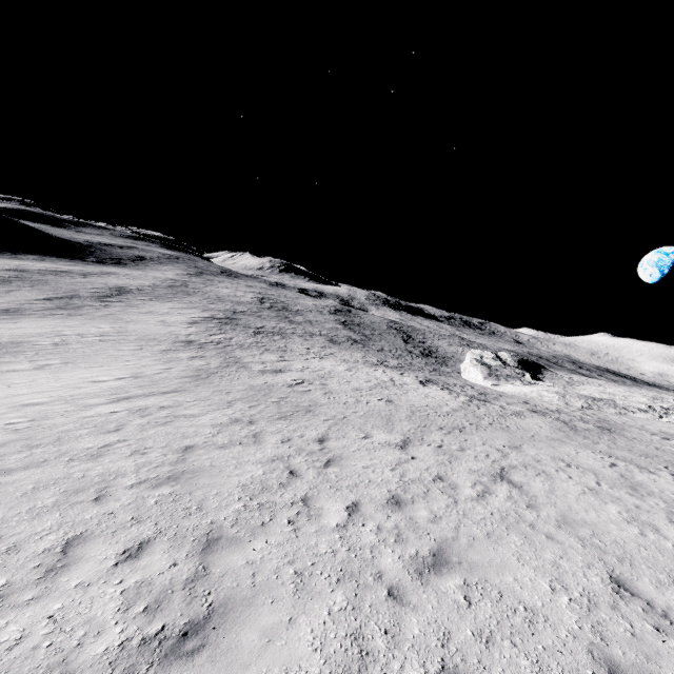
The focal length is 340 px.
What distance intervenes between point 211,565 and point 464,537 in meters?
4.77

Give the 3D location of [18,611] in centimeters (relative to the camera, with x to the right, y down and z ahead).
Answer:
(-403, 347, 427)

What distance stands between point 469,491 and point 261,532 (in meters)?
5.54

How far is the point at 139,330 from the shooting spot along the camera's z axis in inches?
1444

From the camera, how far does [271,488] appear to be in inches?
308

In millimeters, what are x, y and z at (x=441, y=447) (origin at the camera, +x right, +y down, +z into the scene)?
(3792, 3983, 12195)

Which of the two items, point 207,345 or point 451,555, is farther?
point 207,345

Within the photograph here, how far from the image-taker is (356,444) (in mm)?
11266

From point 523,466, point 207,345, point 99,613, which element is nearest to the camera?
point 99,613

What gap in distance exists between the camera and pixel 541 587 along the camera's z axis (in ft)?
18.2

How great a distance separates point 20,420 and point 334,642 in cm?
1206

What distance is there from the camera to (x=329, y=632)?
4359 mm

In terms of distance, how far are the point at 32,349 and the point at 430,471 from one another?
97.3 ft

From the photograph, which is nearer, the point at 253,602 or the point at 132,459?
the point at 253,602

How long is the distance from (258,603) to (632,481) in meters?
12.5

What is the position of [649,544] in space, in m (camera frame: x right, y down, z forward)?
(6.70, 4.46, 7.23)

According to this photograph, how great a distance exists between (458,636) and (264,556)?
10.0 ft

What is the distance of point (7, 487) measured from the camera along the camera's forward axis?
6949 mm

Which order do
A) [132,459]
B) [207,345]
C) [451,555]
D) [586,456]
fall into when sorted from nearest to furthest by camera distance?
1. [451,555]
2. [132,459]
3. [586,456]
4. [207,345]

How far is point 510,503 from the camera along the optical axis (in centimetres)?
841

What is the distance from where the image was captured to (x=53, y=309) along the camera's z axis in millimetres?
40719

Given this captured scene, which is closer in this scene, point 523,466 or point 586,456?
point 523,466

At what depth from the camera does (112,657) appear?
3.80m
